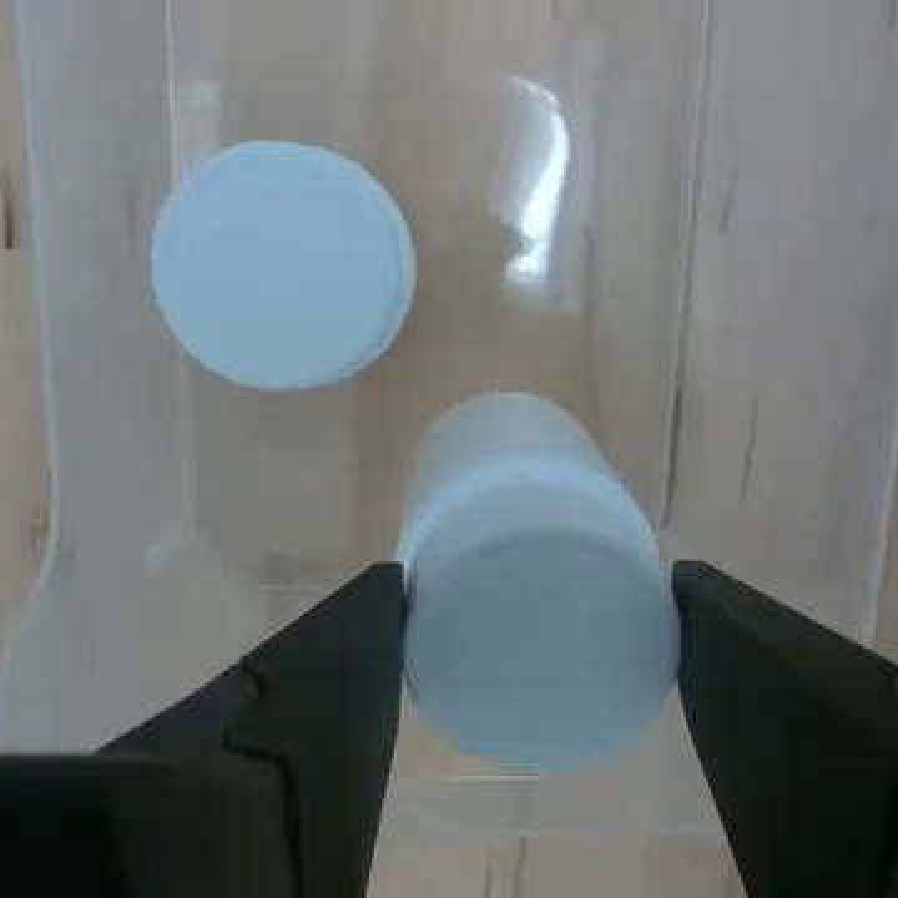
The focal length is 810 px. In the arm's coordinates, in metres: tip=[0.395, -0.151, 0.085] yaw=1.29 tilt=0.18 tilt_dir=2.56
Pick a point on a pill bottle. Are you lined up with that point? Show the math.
Pill bottle: pixel (532, 612)
Spot straight below the gripper: (539, 591)
Error right in the picture ~ -0.002 m
Error up in the picture ~ -0.001 m
Picture right, in the arm's axes = (cos(yaw), sin(yaw)) = (cos(1.29), sin(1.29)) = (0.277, 0.961)
Picture up, in the arm's axes = (-sin(yaw), cos(yaw)) = (-0.961, 0.277)
Move = error right * picture right + error up * picture up = -0.002 * (0.277, 0.961) + (-0.001) * (-0.961, 0.277) = (0.000, -0.002) m
Target = tip + move = (0.395, -0.151) + (0.000, -0.002) = (0.395, -0.153) m
Length of the move = sqrt(0.000**2 + (-0.002)**2) = 0.002 m
Lined up (within 0.02 m)? 0.002 < 0.02, so yes
